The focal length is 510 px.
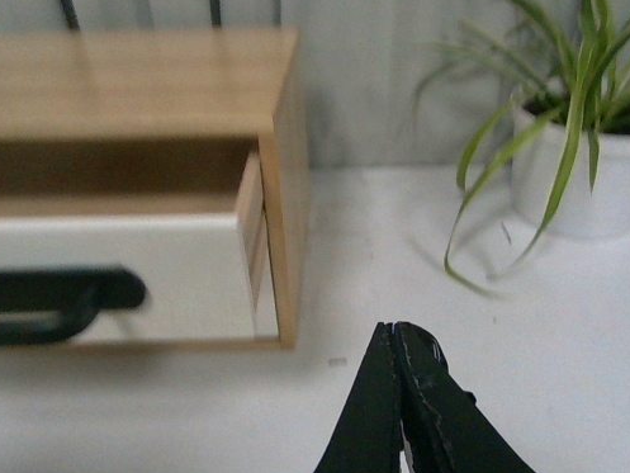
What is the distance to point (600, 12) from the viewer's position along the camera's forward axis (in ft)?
1.463

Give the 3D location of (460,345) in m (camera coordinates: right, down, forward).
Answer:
(0.125, 0.093, 0.431)

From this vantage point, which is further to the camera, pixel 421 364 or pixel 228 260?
pixel 228 260

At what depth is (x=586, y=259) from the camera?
1.683ft

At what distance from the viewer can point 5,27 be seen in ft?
1.835

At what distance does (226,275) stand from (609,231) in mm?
454

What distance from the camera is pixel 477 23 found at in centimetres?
56.3

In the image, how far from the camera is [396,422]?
73 mm

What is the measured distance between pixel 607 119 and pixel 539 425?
33.3 centimetres

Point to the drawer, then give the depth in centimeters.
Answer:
(179,270), 25.1 centimeters

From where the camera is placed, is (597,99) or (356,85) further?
(356,85)

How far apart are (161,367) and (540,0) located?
0.549 metres

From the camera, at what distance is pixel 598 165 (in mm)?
473

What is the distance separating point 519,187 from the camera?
1.864 feet

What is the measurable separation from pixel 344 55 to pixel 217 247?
41.5 centimetres

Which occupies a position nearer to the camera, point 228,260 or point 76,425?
point 228,260

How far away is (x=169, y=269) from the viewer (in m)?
0.251

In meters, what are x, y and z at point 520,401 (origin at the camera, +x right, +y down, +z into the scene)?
(0.158, 0.126, 0.385)

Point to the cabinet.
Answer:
(287,175)
